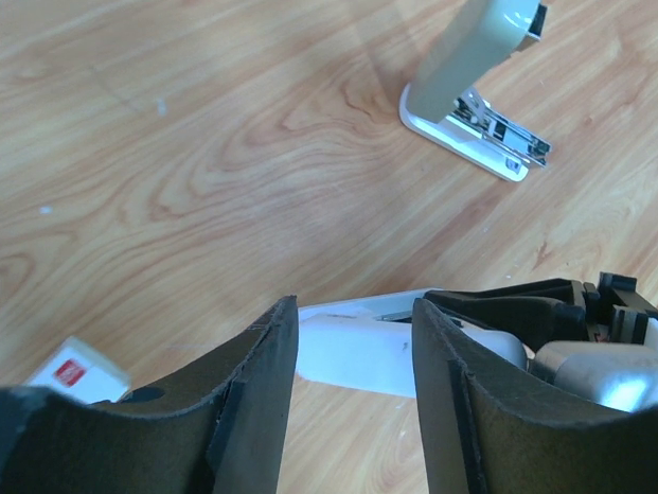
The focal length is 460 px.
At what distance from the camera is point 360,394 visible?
26.6 cm

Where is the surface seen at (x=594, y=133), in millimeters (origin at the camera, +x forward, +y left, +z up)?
(344, -207, 89)

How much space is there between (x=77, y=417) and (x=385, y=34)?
26.1cm

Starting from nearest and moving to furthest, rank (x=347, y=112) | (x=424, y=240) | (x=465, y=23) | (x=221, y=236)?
(x=465, y=23)
(x=221, y=236)
(x=347, y=112)
(x=424, y=240)

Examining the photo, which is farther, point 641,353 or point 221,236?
point 221,236

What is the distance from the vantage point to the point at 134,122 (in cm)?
20.5

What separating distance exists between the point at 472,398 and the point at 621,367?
62 mm

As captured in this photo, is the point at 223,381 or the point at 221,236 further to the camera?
the point at 221,236

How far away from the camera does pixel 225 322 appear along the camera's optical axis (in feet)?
0.749

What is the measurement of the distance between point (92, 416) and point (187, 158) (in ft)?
0.623

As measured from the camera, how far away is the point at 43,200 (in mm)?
192

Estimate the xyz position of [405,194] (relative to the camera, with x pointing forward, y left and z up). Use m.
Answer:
(0.270, -0.045, 0.031)

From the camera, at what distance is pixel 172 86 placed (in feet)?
0.690

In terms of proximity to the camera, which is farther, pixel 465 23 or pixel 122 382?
pixel 122 382

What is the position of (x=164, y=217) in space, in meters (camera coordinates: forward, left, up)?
(0.213, 0.074, 0.013)

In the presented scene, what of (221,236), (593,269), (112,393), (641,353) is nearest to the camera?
(641,353)

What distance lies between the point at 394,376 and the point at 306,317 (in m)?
0.062

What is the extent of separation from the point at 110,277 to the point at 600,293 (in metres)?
0.222

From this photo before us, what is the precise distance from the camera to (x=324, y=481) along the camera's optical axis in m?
0.259

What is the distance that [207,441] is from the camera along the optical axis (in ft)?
0.192

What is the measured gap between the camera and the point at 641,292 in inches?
15.26

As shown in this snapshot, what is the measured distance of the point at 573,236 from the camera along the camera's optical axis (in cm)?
34.1

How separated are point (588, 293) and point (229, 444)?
18.8 centimetres
